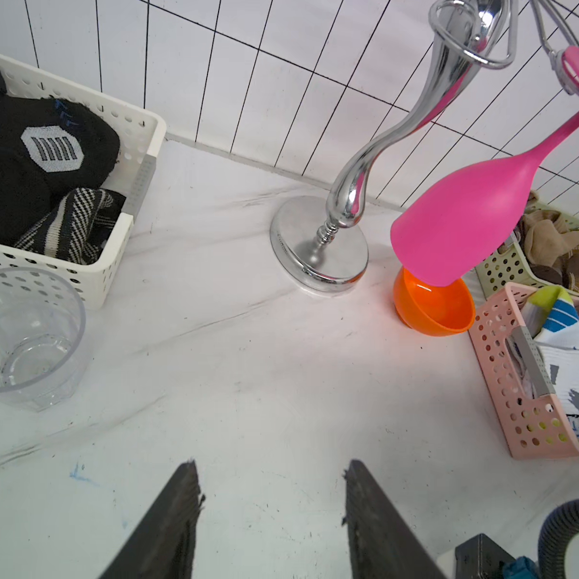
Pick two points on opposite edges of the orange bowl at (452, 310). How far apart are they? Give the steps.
Real span ≈ 11.3 cm
Edges: (393, 297), (474, 313)
Apparent span = sqrt((474 - 393)^2 + (313 - 297)^2) = 83 px
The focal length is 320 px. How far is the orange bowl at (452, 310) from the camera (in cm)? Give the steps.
Depth = focal length * real span / apparent span = 320 * 11.3 / 83 = 43.6 cm
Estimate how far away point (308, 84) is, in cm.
45.9
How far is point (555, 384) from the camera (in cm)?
39.7
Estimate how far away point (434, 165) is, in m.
0.566
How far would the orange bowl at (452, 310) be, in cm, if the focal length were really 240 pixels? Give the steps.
Depth = focal length * real span / apparent span = 240 * 11.3 / 83 = 32.7 cm
